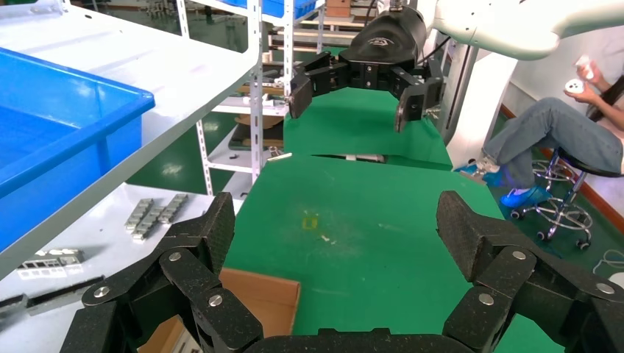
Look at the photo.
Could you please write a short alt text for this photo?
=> A robot gripper's view of a workshop with a green work surface, white shelving and another robot arm.
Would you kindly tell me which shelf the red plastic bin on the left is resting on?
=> The bin is blue, on the white upper shelf.
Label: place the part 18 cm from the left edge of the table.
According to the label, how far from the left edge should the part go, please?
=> 18 cm
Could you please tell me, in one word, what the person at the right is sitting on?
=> Stool
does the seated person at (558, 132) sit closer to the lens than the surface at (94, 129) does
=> No
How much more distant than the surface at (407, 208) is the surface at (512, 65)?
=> Roughly 34.1 inches
